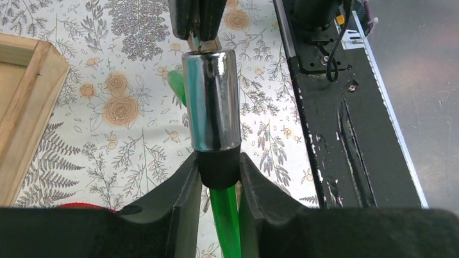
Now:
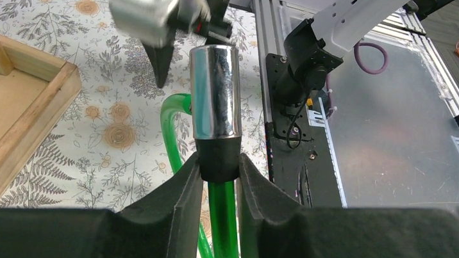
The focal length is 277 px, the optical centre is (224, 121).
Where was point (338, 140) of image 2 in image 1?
[384, 60]
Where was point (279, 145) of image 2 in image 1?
[308, 82]
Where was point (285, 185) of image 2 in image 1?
[323, 129]
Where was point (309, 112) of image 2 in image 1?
[341, 33]
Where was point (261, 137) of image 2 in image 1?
[284, 77]
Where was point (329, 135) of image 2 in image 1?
[371, 56]
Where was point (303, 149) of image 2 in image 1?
[339, 81]
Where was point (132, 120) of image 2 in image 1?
[131, 90]
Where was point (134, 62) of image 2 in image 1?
[122, 21]
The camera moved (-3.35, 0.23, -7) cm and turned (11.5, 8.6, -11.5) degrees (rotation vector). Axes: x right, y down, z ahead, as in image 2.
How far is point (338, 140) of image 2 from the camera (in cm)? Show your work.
In image 1: (384, 60)
Lens distortion: small
Without the rotation = (384, 60) rotated by (-11.5, -8.6, 11.5) degrees = (334, 145)
Disparity in y = 145 - 140 = 5 px, too small to triangulate
Depth by eye ≈ 52.0 cm
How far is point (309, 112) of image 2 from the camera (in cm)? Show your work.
In image 1: (341, 33)
Lens distortion: small
Without the rotation = (341, 33) rotated by (-11.5, -8.6, 11.5) degrees = (300, 113)
Disparity in x = 300 - 309 = -9 px, too small to triangulate
Depth by eye ≈ 53.7 cm
